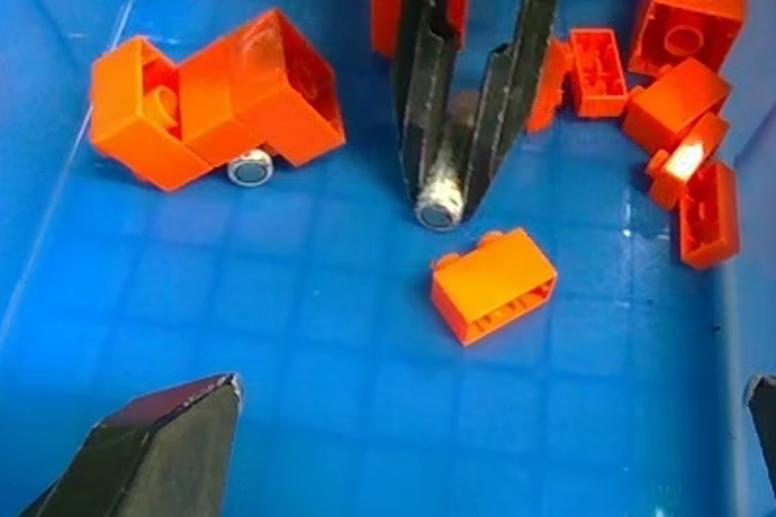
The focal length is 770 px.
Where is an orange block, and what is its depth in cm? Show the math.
Pixel: (500, 282)
Edge pixels: (440, 310), (542, 254)
Apparent span = sqrt((542 - 440)^2 + (310 - 254)^2) = 116 px
True span ≈ 3.2 cm
Distance from the camera = focal length * true span / apparent span = 770 * 3.2 / 116 = 21.2 cm
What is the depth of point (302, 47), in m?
0.216
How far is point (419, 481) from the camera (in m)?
0.196
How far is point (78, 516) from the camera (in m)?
0.067
